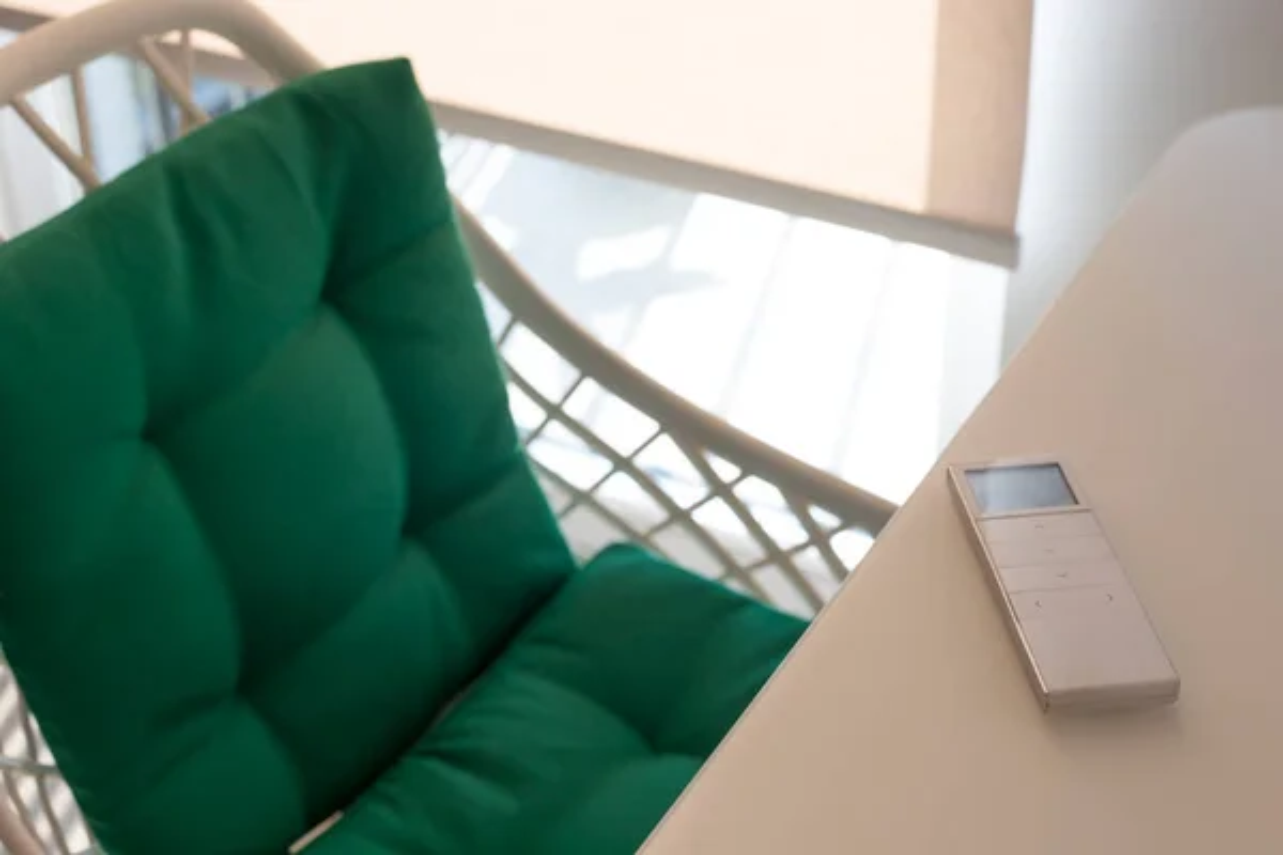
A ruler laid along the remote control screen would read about 4.2 cm.
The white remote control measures 4.9 cm across.
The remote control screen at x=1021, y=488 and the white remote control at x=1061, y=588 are 6.1 cm apart.
